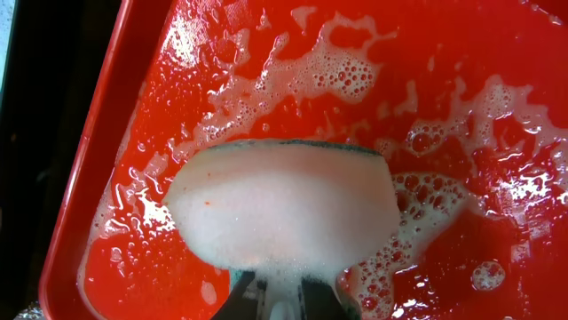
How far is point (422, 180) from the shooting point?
0.158 metres

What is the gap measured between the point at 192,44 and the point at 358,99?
3.40 inches

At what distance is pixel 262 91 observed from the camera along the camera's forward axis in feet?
0.475

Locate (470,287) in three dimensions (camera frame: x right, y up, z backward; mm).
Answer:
(116, -79, -177)

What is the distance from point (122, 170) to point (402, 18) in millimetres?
163

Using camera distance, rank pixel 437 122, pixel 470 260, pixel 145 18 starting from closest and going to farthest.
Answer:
pixel 145 18, pixel 437 122, pixel 470 260

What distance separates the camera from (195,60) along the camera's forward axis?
0.462 feet

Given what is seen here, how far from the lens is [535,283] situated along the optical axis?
176 mm

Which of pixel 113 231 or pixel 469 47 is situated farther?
pixel 113 231

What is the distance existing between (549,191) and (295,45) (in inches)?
6.36

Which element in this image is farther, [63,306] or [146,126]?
[63,306]

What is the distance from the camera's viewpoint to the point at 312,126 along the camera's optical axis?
15.0 centimetres

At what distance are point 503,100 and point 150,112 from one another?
0.595 ft

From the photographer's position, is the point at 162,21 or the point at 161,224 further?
the point at 161,224

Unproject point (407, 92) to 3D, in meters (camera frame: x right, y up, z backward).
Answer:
(0.062, 0.034, -0.145)

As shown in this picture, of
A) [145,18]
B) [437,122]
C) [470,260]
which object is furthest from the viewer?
[470,260]

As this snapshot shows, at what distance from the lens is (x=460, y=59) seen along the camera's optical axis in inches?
5.52

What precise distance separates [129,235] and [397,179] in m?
0.157

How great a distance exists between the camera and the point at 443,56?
14.0 centimetres

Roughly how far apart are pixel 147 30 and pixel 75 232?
0.116 meters

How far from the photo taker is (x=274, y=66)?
14.1 cm

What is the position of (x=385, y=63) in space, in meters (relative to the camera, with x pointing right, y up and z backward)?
(0.050, 0.048, -0.141)

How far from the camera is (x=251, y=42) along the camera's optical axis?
0.454 feet
